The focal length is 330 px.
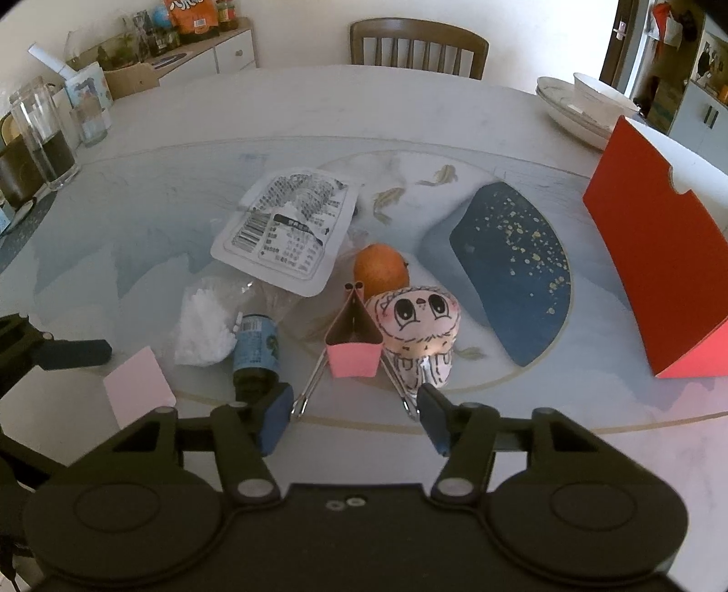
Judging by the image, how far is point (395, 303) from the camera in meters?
0.170

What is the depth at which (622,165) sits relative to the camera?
0.210 metres

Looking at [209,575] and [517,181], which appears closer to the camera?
[209,575]

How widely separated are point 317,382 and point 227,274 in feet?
0.341

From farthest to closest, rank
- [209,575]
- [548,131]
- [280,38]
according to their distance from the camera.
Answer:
[280,38]
[548,131]
[209,575]

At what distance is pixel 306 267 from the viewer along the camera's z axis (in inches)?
6.60

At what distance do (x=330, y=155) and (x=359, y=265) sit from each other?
7.10 inches

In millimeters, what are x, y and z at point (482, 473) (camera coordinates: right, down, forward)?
(25, 33, 59)

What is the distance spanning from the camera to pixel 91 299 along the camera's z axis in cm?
21.6

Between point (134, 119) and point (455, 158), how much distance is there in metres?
0.529

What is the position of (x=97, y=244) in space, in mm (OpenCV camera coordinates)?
(-248, -63, 251)

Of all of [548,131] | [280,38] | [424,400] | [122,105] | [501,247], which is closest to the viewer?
[424,400]

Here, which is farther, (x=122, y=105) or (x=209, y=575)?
(x=122, y=105)

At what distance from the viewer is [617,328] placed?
0.658 ft

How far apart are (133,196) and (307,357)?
0.276 meters

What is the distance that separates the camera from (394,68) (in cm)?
48.6

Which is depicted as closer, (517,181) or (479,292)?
(479,292)

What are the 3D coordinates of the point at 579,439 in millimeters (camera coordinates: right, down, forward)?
(55, 32, 66)

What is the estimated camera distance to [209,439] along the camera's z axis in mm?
80

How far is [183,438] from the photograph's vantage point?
0.076 m

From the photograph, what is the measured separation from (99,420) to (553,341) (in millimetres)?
300

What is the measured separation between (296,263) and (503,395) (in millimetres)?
135

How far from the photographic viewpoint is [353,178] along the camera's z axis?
0.287m
